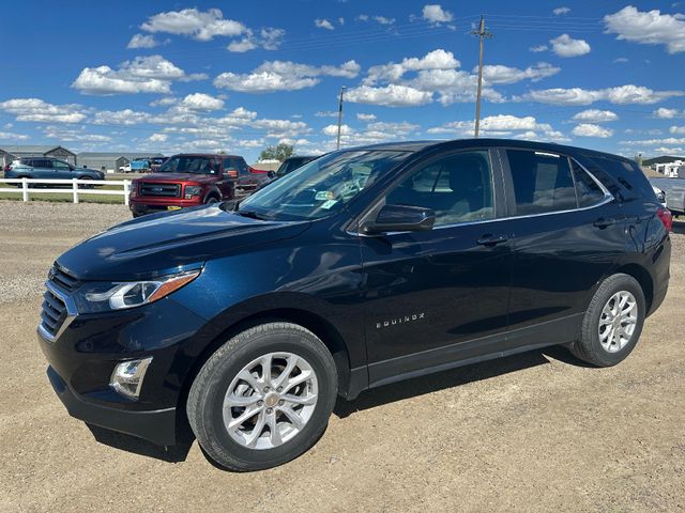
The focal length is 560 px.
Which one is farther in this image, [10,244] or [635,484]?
[10,244]

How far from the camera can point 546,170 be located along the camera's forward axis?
427 centimetres

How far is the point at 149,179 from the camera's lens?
13.6m

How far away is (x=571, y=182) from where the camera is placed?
4379mm

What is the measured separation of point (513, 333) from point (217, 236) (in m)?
2.19

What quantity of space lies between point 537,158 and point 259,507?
3118 millimetres

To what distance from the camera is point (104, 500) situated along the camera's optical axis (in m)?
2.80

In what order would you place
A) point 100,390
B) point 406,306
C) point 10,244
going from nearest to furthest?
point 100,390 < point 406,306 < point 10,244

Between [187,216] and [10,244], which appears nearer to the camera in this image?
[187,216]

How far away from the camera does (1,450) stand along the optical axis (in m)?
3.22

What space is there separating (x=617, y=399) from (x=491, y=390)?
0.88 m

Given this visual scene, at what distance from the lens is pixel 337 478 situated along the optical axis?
119 inches

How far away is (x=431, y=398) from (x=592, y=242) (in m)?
1.71

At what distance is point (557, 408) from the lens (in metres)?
3.88

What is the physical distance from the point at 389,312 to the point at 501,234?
1.05m

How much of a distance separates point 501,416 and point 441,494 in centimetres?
104

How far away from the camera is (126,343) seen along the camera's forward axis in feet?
8.96

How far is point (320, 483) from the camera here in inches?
117

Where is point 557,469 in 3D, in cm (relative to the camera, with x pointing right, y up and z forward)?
(120, -120, 312)

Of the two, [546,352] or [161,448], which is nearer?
[161,448]

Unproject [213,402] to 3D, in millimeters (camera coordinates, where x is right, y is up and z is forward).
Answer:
(-660, -748, 2852)

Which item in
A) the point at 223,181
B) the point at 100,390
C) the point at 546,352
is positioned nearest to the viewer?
the point at 100,390

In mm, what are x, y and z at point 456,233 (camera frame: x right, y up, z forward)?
(743, 150, 3629)
